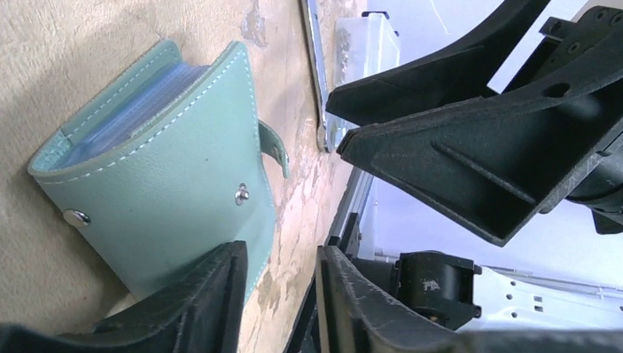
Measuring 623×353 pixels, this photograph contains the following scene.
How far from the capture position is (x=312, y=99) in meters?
0.324

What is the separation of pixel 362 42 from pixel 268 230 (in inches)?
10.01

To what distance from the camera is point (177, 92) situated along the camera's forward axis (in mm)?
120

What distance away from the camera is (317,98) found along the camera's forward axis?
0.338 metres

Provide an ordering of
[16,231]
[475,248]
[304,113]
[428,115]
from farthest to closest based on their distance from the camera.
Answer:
[475,248] > [304,113] > [428,115] > [16,231]

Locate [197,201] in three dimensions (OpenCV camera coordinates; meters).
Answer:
(-0.036, 0.008, 0.120)

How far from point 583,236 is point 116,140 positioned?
2.468ft

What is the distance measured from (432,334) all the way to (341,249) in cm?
40.7

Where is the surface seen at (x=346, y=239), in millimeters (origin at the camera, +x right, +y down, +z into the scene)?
(43, 78, 479)

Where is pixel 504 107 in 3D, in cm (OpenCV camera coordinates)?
(7.3, -2.6, 14.6)

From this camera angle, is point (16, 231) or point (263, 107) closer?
point (16, 231)

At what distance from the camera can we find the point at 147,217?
4.21 inches

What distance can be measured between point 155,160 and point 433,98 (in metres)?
0.164

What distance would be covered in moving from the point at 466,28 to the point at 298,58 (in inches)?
14.59

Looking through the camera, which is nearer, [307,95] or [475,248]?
[307,95]

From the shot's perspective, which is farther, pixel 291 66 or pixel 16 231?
pixel 291 66

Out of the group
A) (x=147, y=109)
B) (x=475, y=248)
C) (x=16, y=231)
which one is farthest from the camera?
(x=475, y=248)

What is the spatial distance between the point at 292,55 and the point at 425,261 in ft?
0.920

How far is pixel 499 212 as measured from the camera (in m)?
0.168

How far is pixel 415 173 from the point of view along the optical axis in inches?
6.29

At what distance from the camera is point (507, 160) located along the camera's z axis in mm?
158

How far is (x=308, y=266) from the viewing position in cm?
37.0

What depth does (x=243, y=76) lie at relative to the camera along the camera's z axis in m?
0.130
